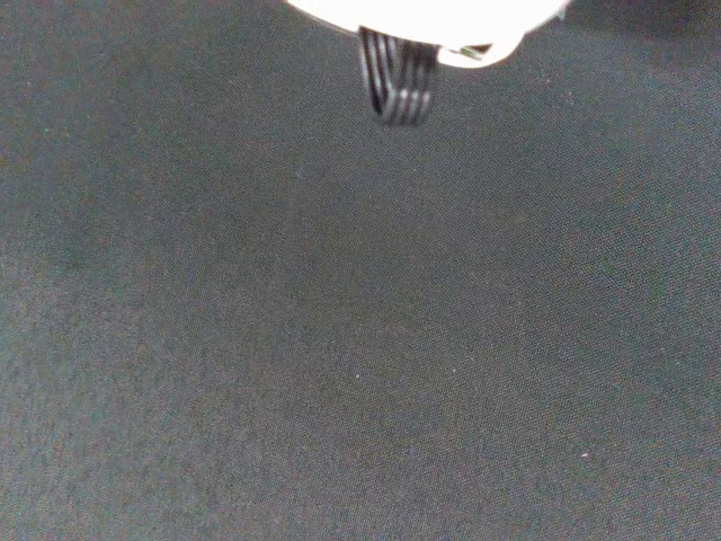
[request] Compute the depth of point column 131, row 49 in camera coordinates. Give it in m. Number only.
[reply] 0.235
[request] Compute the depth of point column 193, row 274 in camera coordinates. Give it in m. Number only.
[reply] 0.226
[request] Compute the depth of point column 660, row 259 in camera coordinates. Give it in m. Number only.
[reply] 0.205
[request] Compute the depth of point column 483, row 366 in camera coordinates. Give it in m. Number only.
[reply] 0.210
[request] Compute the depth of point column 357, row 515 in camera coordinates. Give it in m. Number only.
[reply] 0.213
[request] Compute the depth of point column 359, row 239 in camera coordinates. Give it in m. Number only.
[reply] 0.219
